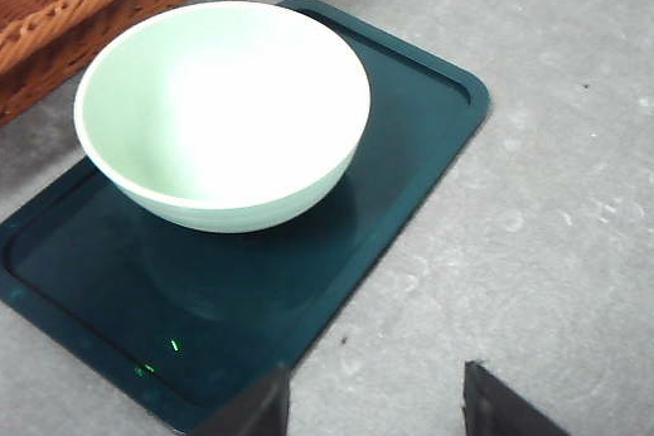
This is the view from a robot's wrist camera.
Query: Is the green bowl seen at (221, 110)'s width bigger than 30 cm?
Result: No
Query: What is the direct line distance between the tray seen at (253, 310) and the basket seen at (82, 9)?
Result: ~18.0 cm
